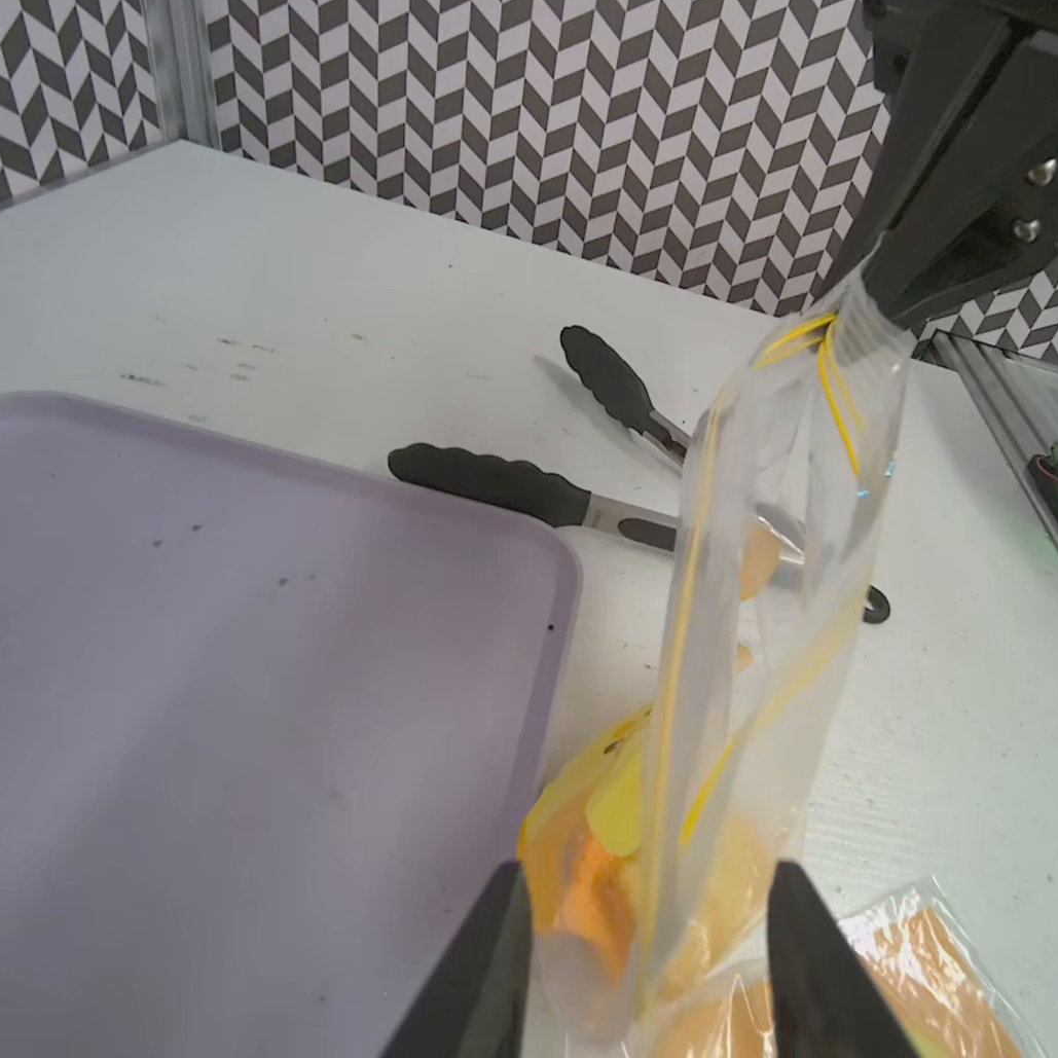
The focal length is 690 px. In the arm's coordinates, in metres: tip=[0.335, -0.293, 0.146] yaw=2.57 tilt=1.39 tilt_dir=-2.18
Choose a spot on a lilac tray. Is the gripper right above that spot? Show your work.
Lilac tray: at (62, 752)
Spot straight below the gripper: below the picture
Offset right in the picture ~ -0.150 m
Offset up in the picture ~ 0.078 m
Picture right, in the arm's axes = (cos(yaw), sin(yaw)) = (cos(2.57), sin(2.57)) = (-0.841, 0.541)
Picture up, in the arm's axes = (-sin(yaw), cos(yaw)) = (-0.541, -0.841)
Move = offset right * picture right + offset up * picture up = -0.150 * (-0.841, 0.541) + 0.078 * (-0.541, -0.841) = (0.084, -0.147) m
Goal = tip + move = (0.335, -0.293) + (0.084, -0.147) = (0.419, -0.440) m
Length of the move = sqrt(0.084**2 + (-0.147)**2) = 0.169 m
Lined up (within 0.02 m)? 0.169 >= 0.02, so no
